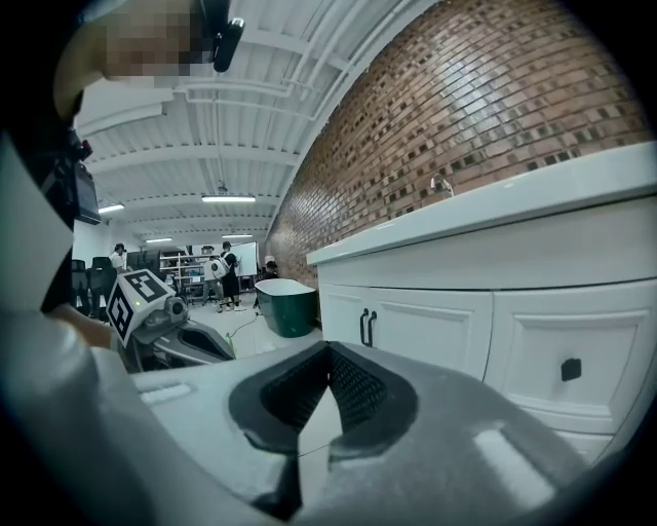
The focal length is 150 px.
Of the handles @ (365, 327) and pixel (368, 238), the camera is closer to pixel (368, 238).
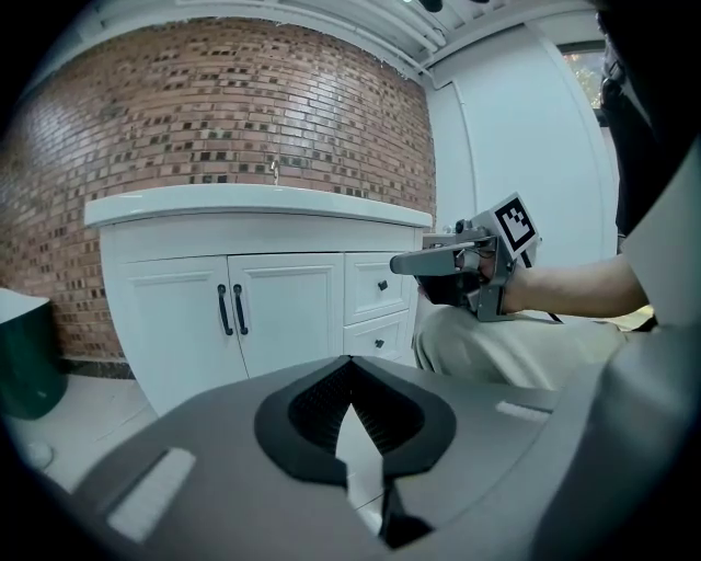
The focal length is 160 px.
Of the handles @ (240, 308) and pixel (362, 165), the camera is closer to the handles @ (240, 308).
